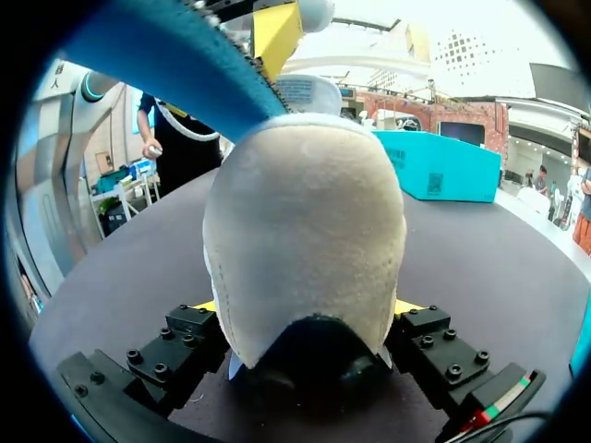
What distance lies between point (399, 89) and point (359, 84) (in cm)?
145.7

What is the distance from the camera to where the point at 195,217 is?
0.303 meters

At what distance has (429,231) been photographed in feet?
0.779

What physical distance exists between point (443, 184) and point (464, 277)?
0.883 ft

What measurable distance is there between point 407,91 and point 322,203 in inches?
292.09

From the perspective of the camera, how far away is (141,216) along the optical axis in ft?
1.058

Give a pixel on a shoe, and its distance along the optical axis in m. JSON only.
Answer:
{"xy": [305, 240], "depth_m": 0.052}

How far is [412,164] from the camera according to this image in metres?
0.363

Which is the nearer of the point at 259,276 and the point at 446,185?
the point at 259,276

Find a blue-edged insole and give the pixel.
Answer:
[167, 65]

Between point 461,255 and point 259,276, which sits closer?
point 259,276

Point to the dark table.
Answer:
(121,268)

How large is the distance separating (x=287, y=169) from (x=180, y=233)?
0.278 metres

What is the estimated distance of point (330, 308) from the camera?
55 mm

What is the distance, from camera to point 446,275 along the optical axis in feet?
0.511

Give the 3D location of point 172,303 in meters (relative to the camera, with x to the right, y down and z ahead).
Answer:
(-0.121, 0.067, 0.131)

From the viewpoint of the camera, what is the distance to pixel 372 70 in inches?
198.51

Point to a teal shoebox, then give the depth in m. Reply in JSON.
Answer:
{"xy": [434, 166], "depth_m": 0.320}

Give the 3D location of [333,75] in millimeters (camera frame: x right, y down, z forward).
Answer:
(903, -5549, 5483)

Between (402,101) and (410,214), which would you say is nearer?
(410,214)

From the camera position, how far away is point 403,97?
4.998 metres
